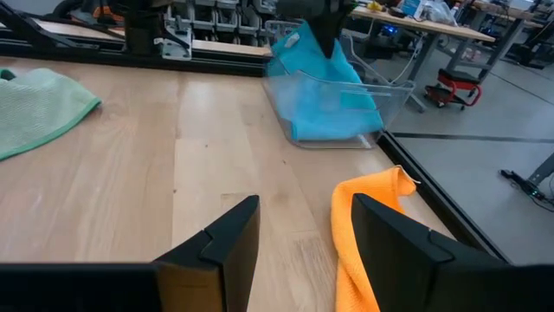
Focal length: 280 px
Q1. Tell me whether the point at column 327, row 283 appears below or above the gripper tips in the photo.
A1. Below

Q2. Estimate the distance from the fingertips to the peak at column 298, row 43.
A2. About 36.6 cm

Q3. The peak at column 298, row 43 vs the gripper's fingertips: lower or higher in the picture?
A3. Higher

